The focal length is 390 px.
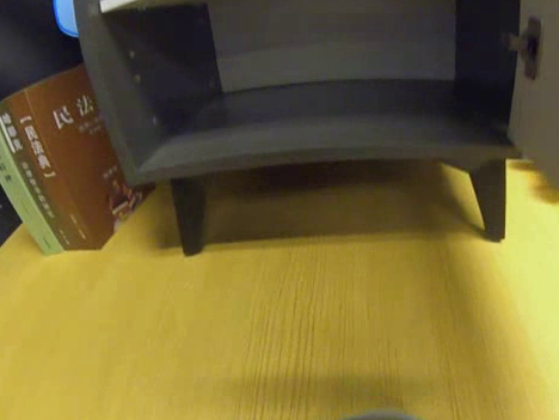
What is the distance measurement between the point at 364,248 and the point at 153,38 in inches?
14.33

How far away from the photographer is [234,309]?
0.350 metres

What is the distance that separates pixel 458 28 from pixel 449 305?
1.572 ft

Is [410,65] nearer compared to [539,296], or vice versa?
[539,296]

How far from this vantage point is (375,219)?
1.451 feet

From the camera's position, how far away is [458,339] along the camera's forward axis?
27.5 centimetres

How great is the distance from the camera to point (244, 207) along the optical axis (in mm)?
509

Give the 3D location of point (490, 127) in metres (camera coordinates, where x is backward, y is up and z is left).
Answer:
(-0.356, 0.109, -0.206)

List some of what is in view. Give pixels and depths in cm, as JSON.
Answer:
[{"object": "wooden table", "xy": [179, 339], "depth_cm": 33.2}, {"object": "small grey cabinet", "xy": [312, 40], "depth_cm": 57.1}]

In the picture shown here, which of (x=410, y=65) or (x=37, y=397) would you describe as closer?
(x=37, y=397)

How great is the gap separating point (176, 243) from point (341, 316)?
0.789 ft

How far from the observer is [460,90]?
1.652 feet

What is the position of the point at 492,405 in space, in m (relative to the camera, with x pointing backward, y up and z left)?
(-0.217, -0.156, -0.152)

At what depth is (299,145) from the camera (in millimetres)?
350

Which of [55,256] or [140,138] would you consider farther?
[55,256]

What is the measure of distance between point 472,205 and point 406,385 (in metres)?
0.296

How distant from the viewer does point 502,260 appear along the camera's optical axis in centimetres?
35.2

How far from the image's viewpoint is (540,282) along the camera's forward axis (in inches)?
12.39
